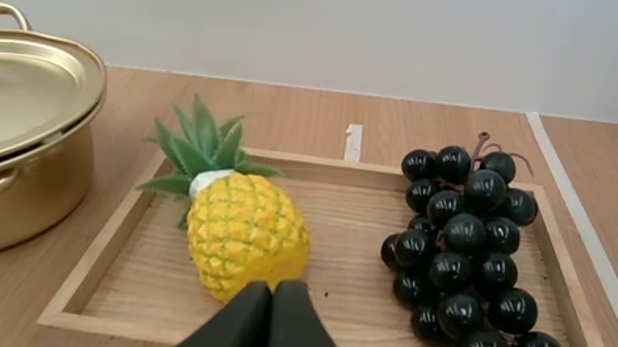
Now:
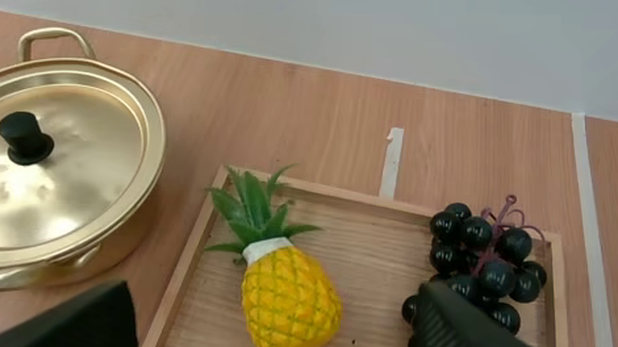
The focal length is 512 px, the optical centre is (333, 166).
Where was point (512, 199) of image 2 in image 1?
[485, 136]
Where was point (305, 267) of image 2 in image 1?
[265, 182]
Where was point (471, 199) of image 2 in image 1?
hidden
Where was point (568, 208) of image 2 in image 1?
[542, 180]
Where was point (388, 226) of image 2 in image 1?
[355, 193]
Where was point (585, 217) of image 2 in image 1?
[561, 187]
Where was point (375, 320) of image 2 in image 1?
[350, 273]
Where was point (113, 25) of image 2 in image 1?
hidden
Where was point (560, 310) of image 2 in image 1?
[559, 246]
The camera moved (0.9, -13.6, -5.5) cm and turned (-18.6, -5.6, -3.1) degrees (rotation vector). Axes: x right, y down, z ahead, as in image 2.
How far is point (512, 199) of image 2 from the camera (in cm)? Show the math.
In image 1: (485, 136)
Lens distortion: small
Without the rotation = (485, 136) rotated by (18.6, 5.6, 3.1) degrees = (562, -34)
Parallax in y = -34 - 199 = -233 px
Pixels from centre = -34 - 166 = -200 px
Depth = (focal length * move down - pixels from centre * move ahead) / parallax = (512 * (-13.6) - (-200) * (-5.5)) / (-233) = (-6963.2 - 1100) / (-233) = -8063.2 / (-233) = 34.6 cm
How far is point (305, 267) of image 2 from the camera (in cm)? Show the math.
In image 1: (265, 182)
Lens distortion: small
Without the rotation = (265, 182) rotated by (18.6, 5.6, 3.1) degrees = (318, 9)
Parallax in y = 9 - 267 = -258 px
Pixels from centre = 9 - 166 = -157 px
Depth = (focal length * move down - pixels from centre * move ahead) / parallax = (512 * (-13.6) - (-157) * (-5.5)) / (-258) = (-6963.2 - 863.5) / (-258) = -7826.7 / (-258) = 30.3 cm
